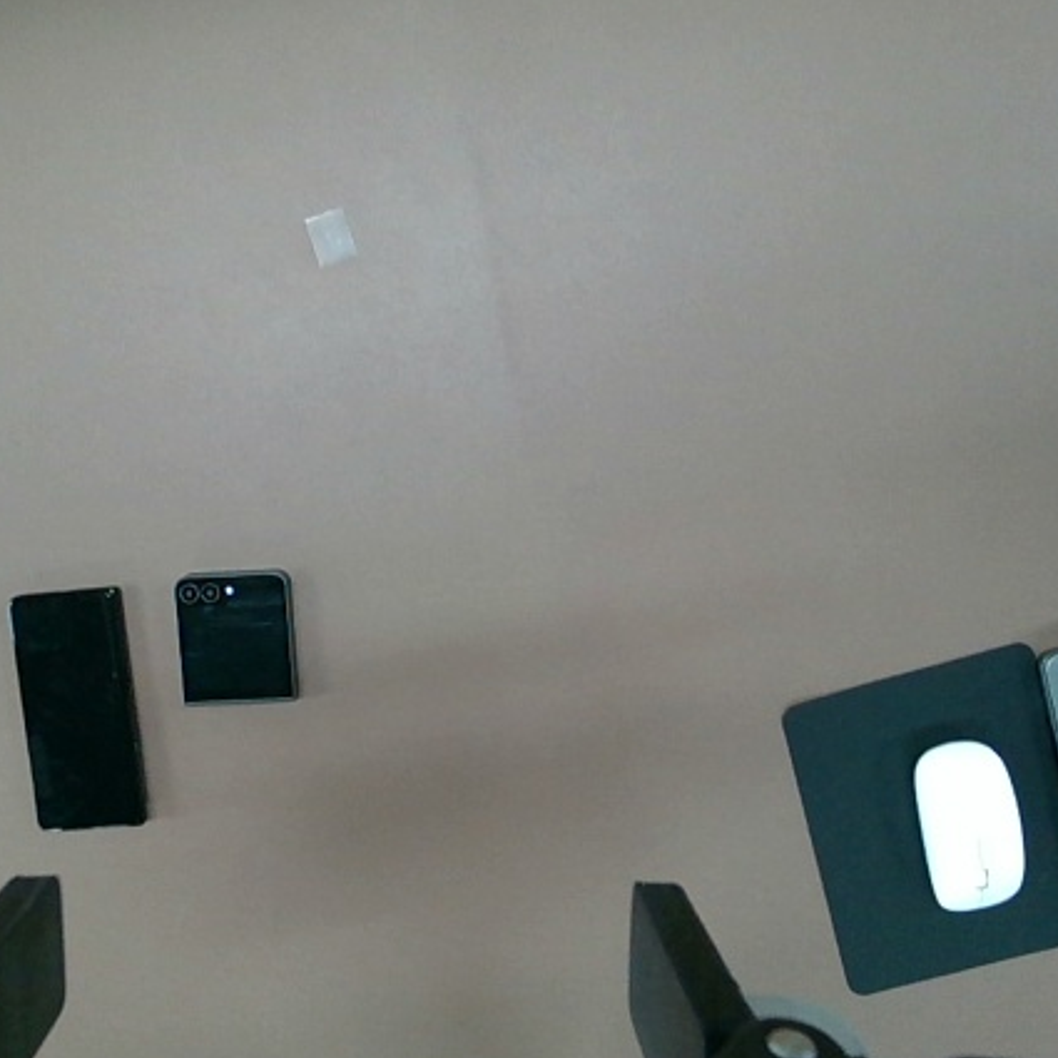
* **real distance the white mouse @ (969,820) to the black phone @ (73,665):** 0.578 m
